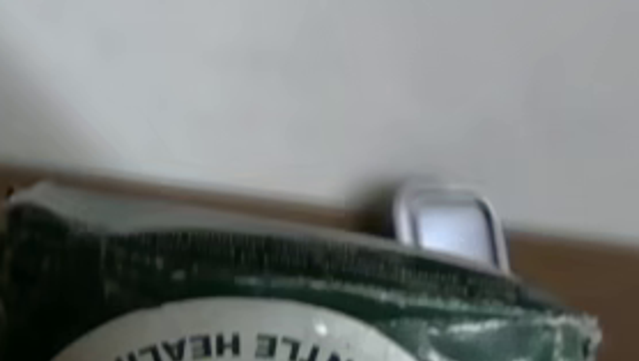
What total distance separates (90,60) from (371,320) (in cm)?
44.9

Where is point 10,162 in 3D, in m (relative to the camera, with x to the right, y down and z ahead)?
(-0.239, -0.015, 0.549)

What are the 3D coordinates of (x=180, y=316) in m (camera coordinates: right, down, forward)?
(-0.013, 0.013, 0.069)

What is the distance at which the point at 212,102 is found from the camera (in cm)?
53.1

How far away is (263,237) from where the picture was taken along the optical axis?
7.5 cm

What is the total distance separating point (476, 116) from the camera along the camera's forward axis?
58.3 centimetres

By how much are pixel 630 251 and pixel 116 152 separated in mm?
501

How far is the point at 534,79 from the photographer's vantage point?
1.838 ft

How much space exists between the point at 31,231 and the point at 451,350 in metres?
0.04

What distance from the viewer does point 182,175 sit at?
590mm

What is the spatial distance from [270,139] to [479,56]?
0.522 ft

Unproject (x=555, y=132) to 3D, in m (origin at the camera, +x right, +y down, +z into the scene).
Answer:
(0.178, -0.037, 0.612)

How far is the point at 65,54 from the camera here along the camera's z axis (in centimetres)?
47.6

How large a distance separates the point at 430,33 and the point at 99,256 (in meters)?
0.46

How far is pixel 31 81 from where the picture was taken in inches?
19.28

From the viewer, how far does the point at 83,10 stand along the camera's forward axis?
17.72 inches

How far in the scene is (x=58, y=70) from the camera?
48.6 cm

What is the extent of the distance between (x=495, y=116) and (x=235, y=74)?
20.2cm
